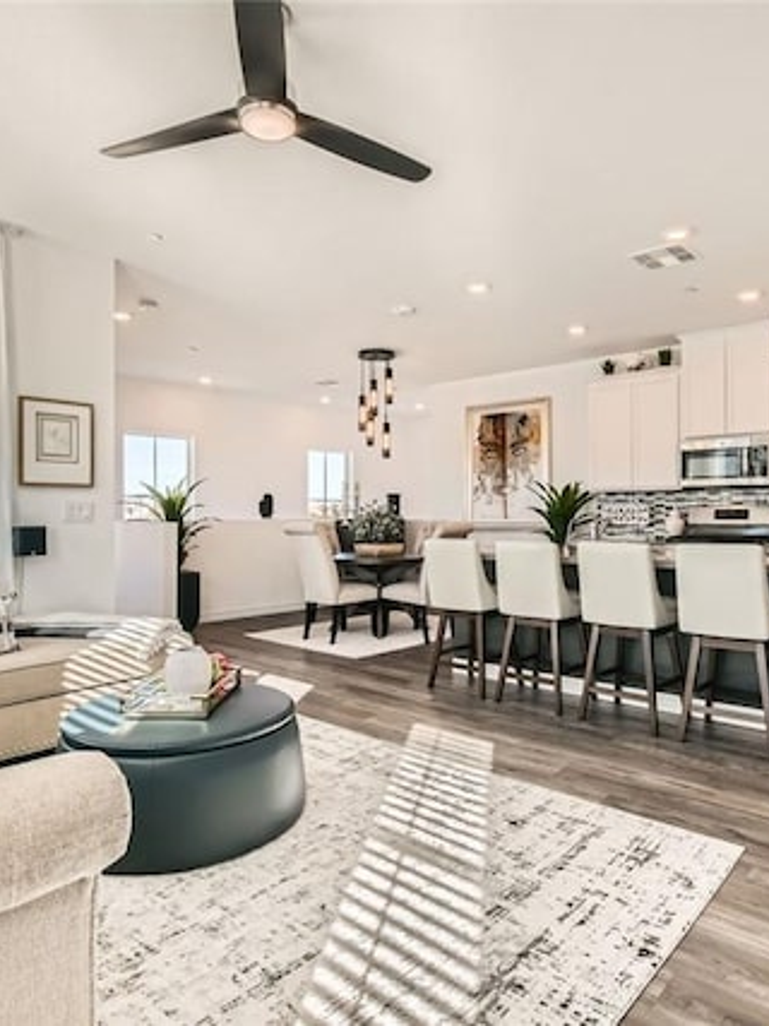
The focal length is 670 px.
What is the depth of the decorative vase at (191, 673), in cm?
240.2
